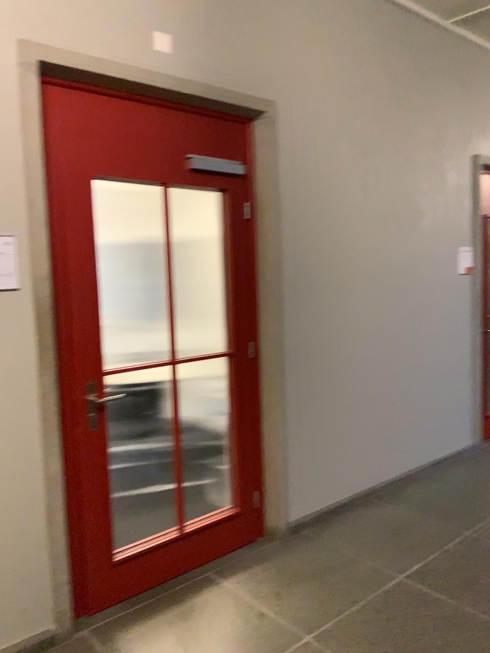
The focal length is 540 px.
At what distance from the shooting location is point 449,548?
299 centimetres

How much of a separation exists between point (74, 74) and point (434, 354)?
128 inches

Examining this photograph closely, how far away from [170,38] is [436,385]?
3.16m

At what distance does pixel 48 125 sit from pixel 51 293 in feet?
2.30

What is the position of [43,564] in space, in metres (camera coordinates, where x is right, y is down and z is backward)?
(-0.84, 1.02, -2.27)

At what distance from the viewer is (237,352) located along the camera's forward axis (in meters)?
3.00

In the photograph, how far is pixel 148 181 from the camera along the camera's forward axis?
258 cm

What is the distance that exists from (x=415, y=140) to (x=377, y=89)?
548 millimetres

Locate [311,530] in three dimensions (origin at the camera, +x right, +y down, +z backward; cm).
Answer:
(40, 125, -321)

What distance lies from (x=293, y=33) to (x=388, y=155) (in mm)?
1084

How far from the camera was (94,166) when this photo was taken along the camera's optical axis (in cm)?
240

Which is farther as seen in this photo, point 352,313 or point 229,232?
point 352,313

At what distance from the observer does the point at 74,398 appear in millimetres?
2355

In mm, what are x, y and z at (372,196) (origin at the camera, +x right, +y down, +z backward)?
(867, -829, -3656)

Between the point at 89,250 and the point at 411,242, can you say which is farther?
the point at 411,242

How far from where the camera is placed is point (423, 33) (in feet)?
13.1

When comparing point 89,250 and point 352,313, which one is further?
point 352,313

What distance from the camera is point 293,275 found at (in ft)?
10.4

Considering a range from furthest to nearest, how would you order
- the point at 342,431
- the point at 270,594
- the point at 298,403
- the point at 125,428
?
the point at 125,428 → the point at 342,431 → the point at 298,403 → the point at 270,594

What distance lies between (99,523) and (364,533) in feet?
5.14

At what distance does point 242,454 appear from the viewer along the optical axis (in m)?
3.06

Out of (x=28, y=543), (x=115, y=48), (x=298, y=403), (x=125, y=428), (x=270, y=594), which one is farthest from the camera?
(x=125, y=428)

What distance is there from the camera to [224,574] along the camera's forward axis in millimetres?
2760
